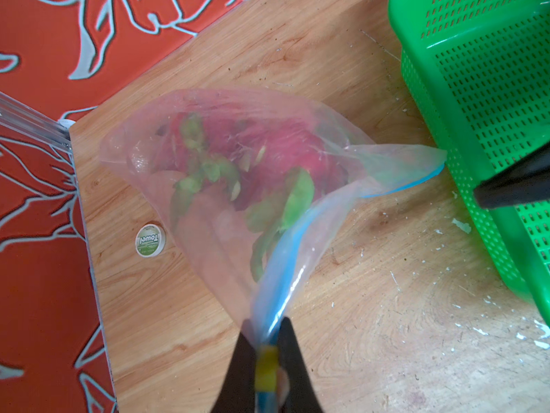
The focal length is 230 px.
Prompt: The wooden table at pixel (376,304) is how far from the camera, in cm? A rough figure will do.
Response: 27

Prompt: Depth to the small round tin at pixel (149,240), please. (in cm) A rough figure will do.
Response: 35

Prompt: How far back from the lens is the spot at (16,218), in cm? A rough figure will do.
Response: 32

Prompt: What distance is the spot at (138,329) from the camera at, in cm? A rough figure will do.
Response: 32

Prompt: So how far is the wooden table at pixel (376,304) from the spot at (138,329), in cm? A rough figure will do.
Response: 32

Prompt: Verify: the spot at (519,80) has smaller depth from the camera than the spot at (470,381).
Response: no

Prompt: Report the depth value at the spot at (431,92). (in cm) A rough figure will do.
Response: 22

